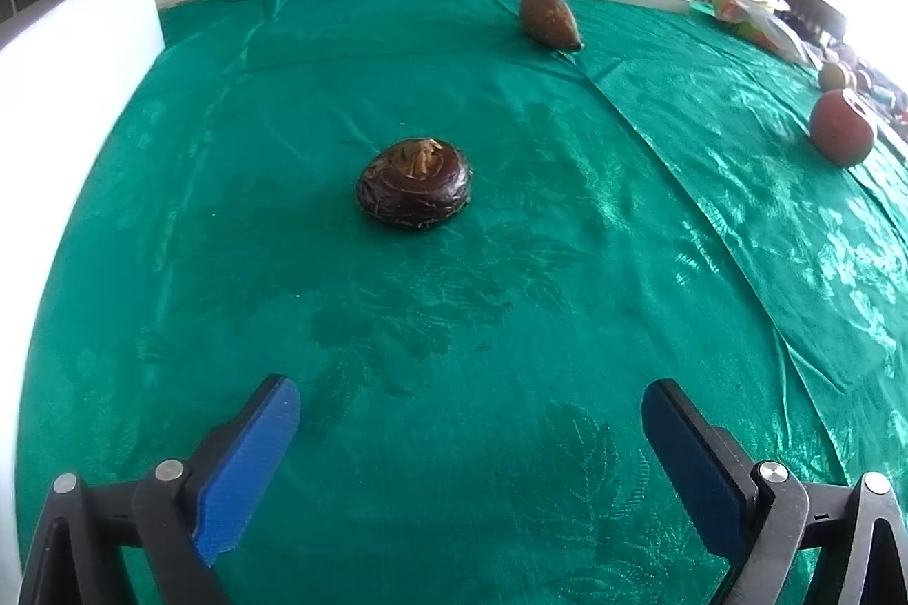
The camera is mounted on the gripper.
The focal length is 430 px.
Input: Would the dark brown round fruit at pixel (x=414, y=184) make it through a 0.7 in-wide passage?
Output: No.
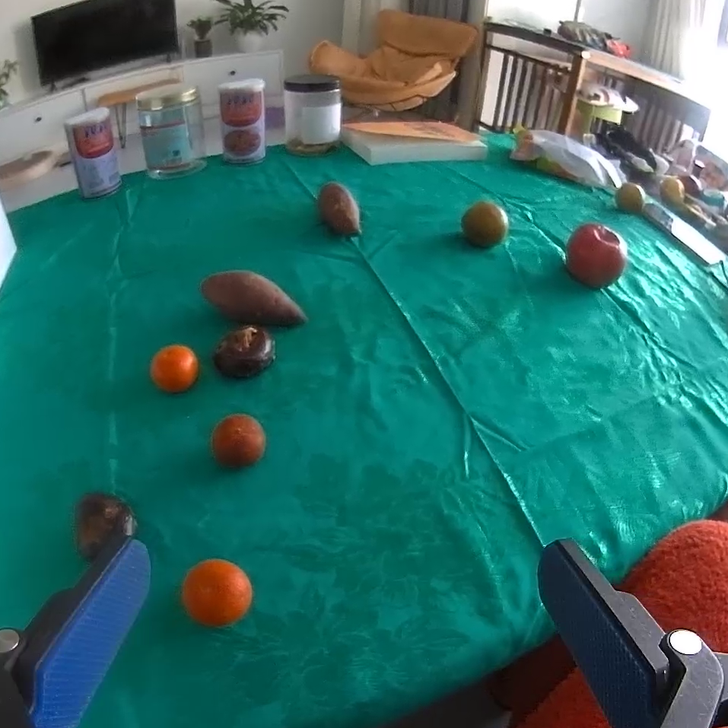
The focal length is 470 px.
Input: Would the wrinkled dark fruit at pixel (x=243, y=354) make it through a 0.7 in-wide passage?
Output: No.
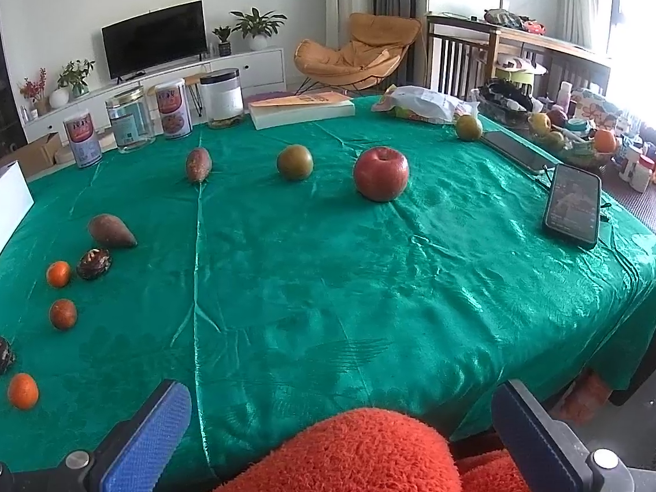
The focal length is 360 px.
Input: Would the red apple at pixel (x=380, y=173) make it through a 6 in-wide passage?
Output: Yes.
